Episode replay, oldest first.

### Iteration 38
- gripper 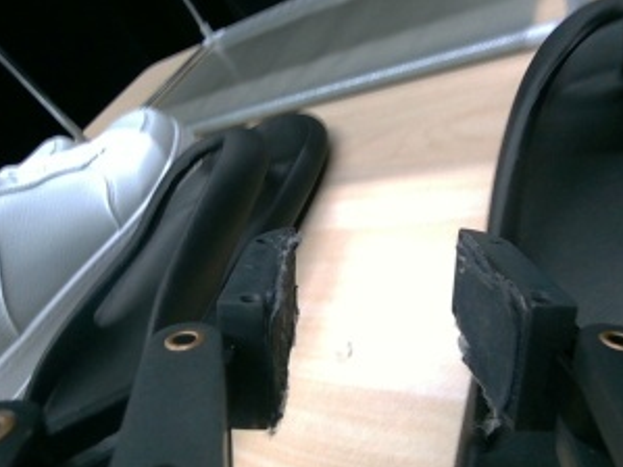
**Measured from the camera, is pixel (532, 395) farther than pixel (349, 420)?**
No

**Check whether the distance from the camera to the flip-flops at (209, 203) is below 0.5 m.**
Yes

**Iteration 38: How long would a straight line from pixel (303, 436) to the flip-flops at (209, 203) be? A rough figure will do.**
Around 0.10 m


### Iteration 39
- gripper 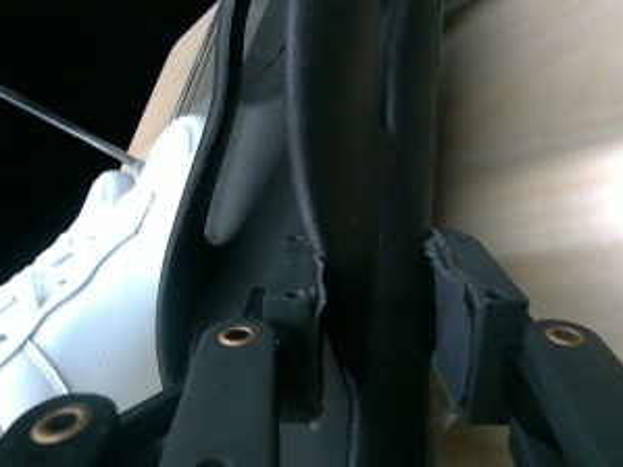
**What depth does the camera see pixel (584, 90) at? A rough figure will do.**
Around 0.15 m

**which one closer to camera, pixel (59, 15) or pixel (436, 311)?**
Pixel (436, 311)

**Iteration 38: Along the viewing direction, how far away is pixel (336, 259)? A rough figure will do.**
Around 0.22 m

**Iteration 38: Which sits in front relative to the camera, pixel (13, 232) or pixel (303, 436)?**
Pixel (303, 436)

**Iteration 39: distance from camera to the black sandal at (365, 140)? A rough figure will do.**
Around 0.09 m

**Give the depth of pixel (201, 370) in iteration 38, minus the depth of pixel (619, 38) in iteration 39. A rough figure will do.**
-0.08 m

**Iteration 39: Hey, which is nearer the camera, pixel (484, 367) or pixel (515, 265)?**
Pixel (484, 367)

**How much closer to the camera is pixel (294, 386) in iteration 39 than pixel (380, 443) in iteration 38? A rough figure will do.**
0.07 m

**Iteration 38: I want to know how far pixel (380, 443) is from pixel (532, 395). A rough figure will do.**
Around 0.09 m

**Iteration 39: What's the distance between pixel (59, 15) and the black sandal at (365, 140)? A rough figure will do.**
Around 1.58 m

